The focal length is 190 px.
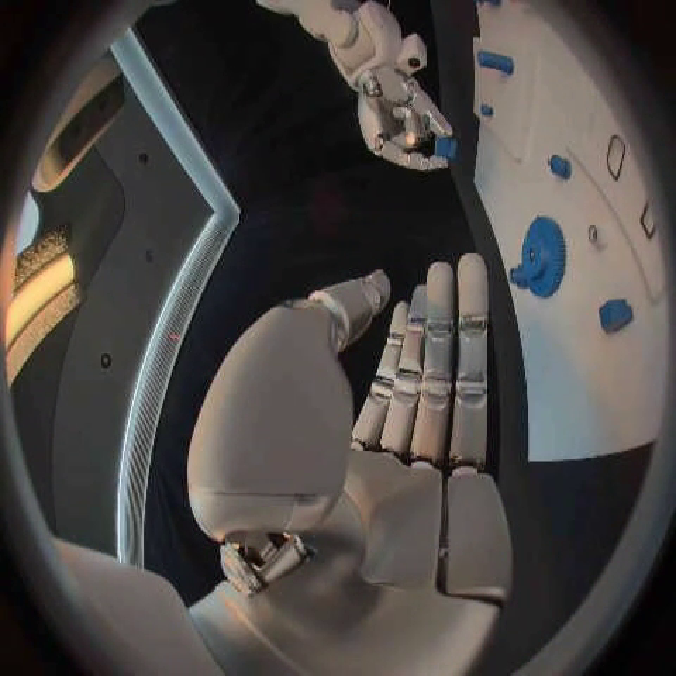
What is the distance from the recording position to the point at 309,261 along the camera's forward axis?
0.954 m

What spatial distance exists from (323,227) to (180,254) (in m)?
1.295

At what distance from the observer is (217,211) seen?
5.147 feet

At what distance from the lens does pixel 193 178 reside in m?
1.310

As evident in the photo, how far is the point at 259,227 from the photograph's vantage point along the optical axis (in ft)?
4.461

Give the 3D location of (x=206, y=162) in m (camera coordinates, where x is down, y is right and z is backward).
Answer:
(-1.458, -1.380, -1.356)

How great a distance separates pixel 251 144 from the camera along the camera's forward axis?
1.175 meters

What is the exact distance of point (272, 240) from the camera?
1194 mm

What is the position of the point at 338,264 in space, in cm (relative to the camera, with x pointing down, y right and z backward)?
(-27.7, -0.6, -85.9)

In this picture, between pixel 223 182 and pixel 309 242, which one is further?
pixel 223 182

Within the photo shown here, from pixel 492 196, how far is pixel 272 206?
159.6 centimetres

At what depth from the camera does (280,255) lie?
1.083m

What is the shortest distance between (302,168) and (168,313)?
1.349 metres

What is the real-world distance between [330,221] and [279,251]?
35.3 cm

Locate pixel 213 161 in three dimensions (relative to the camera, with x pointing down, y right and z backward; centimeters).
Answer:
(-147.9, -131.6, -139.2)

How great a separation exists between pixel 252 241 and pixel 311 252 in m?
0.682

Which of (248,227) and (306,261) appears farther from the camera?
(248,227)

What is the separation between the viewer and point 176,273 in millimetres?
1198

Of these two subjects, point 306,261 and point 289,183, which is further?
point 289,183

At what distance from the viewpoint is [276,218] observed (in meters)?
1.278

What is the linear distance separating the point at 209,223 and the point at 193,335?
97.6 cm
